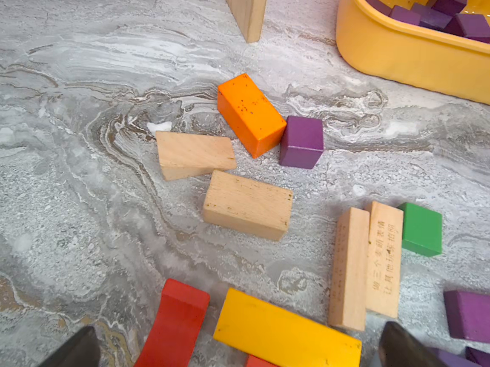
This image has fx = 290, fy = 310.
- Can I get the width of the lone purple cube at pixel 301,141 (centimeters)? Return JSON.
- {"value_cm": 3.3}
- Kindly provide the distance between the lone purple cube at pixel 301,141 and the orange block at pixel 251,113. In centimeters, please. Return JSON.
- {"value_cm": 4.5}
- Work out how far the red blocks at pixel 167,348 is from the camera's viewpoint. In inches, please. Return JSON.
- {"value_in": 6.8}
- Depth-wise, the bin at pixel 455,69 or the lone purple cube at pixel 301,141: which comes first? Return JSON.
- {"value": "lone purple cube"}
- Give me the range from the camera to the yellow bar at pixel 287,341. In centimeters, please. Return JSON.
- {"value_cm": 17.8}
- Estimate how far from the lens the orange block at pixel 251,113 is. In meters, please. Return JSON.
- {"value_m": 0.230}
